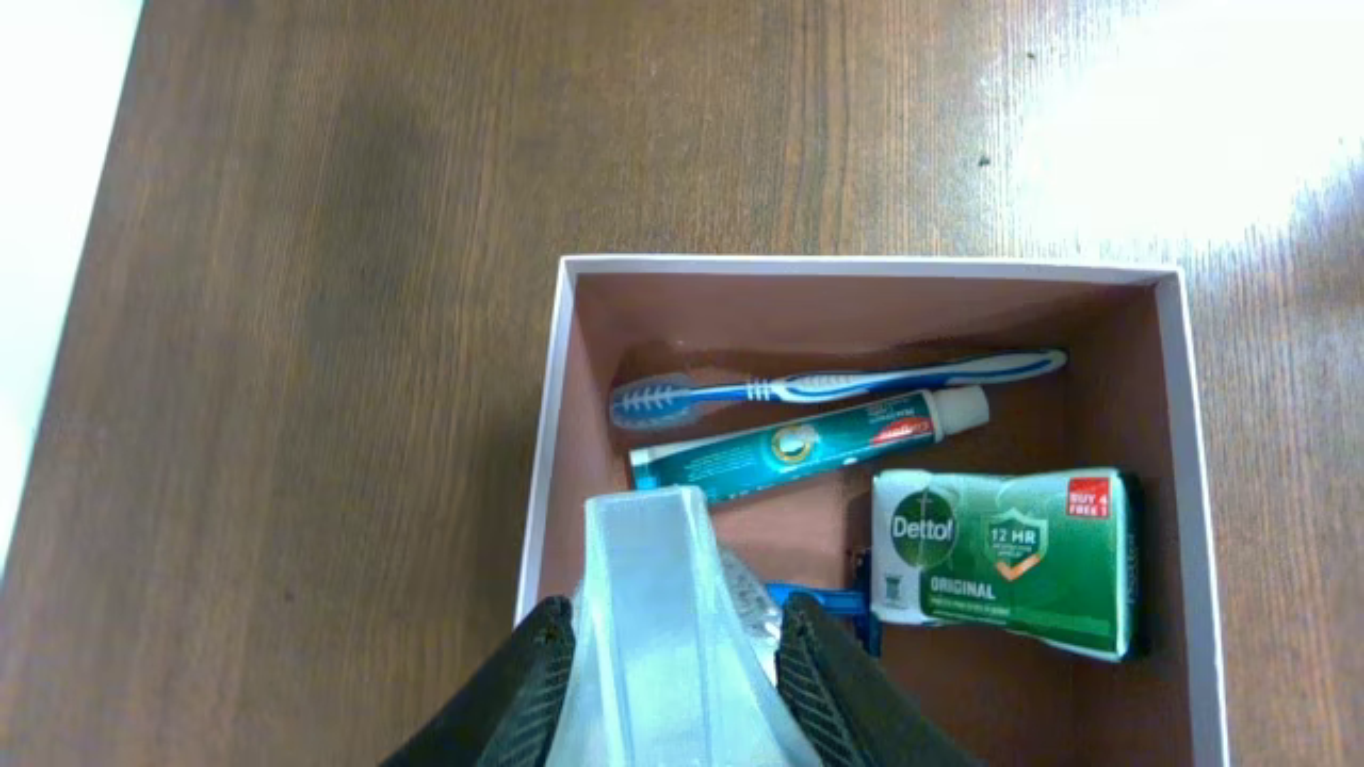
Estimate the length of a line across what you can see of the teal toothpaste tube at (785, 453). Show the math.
True size ≈ 14.8 cm
Endpoints: (636, 484), (987, 412)
Size in the image = sqrt((987 - 636)^2 + (484 - 412)^2) = 358 px
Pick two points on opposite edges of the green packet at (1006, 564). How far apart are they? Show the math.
True size ≈ 8.8 cm
Endpoints: (872, 564), (1134, 564)
Size in the image = 1134 - 872 = 262 px
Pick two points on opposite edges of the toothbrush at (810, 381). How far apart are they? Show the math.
True size ≈ 18.7 cm
Endpoints: (609, 409), (1055, 349)
Size in the image = sqrt((1055 - 609)^2 + (409 - 349)^2) = 450 px
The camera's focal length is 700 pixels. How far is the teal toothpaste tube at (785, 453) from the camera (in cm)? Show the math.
Distance = focal length * true size / size in the image = 700 * 14.8 / 358 = 28.9 cm
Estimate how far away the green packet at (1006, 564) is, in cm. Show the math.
Distance = focal length * true size / size in the image = 700 * 8.8 / 262 = 23.5 cm
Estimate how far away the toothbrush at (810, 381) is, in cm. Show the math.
Distance = focal length * true size / size in the image = 700 * 18.7 / 450 = 29.1 cm
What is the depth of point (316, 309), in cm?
36.1
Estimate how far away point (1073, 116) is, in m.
0.311
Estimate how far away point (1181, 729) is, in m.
0.193
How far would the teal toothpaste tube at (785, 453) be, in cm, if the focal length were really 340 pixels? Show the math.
Distance = focal length * true size / size in the image = 340 * 14.8 / 358 = 14.1 cm
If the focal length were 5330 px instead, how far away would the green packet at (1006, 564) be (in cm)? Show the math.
Distance = focal length * true size / size in the image = 5330 * 8.8 / 262 = 179.0 cm
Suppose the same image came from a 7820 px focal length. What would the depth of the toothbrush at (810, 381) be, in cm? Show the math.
Distance = focal length * true size / size in the image = 7820 * 18.7 / 450 = 325.0 cm
